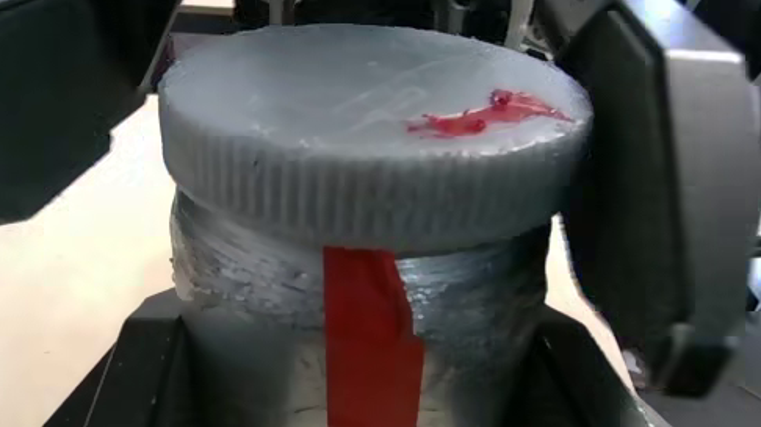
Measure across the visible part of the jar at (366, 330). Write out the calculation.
Actual span ≈ 3.9 cm
Opposite edges: (188, 330), (533, 330)
Apparent span = 533 - 188 = 345 px
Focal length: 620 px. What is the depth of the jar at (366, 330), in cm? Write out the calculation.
Depth = focal length * actual span / apparent span = 620 * 3.9 / 345 = 7.0 cm
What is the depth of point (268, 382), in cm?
6.7
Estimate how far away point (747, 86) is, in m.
0.061
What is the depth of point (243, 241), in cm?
6.2
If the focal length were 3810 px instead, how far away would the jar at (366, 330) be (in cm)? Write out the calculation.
Depth = focal length * actual span / apparent span = 3810 * 3.9 / 345 = 43.1 cm
